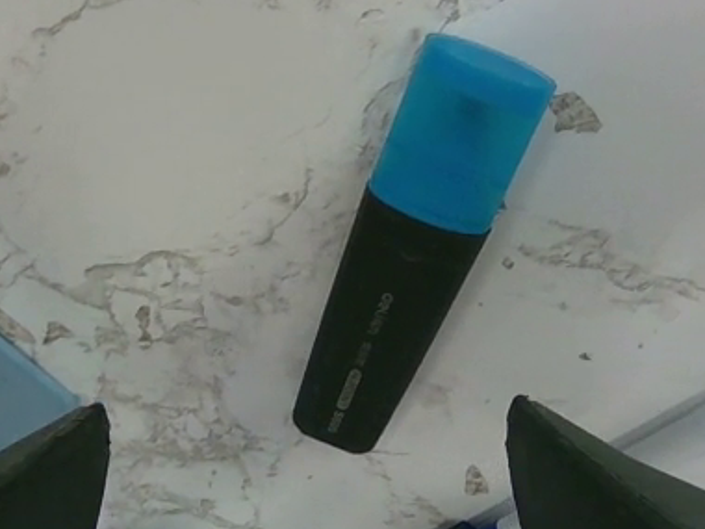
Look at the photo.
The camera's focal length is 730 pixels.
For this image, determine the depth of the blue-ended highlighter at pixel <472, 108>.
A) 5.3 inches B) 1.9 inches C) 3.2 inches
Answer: A) 5.3 inches
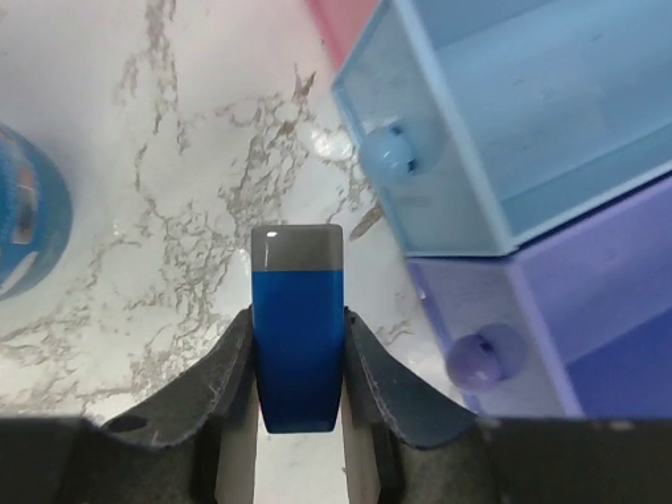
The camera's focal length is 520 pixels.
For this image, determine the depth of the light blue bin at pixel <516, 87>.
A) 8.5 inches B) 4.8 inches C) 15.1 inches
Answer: A) 8.5 inches
